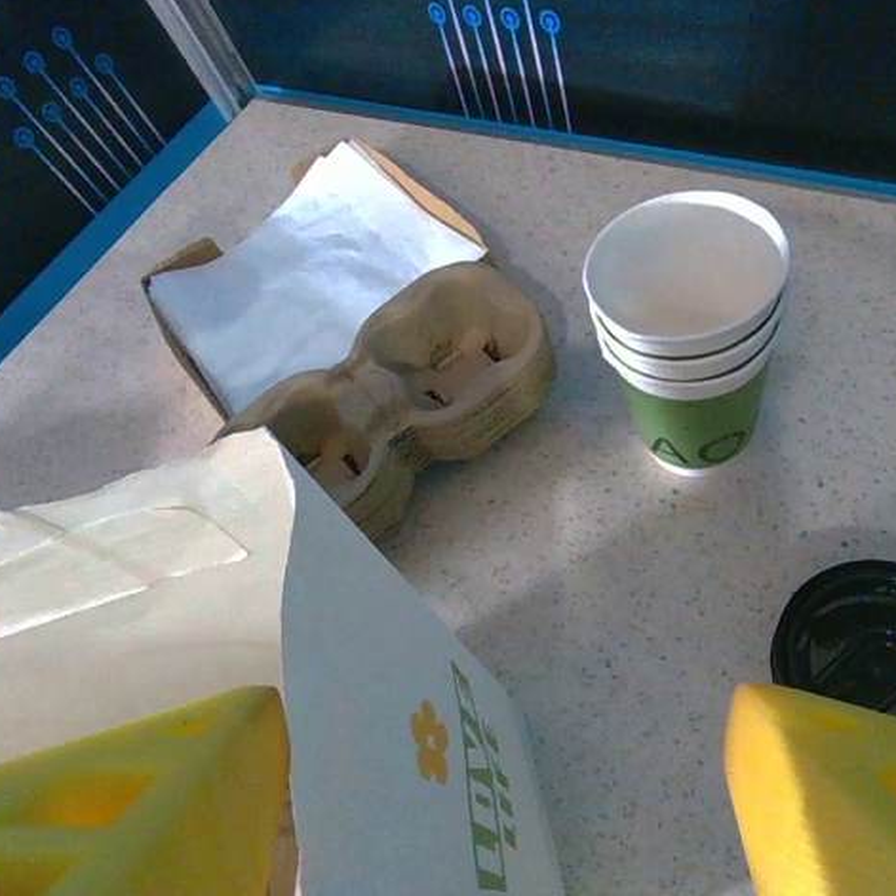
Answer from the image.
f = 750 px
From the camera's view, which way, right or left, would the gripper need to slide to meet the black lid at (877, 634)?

right

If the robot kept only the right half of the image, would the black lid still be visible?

yes

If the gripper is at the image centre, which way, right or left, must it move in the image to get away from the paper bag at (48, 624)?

right

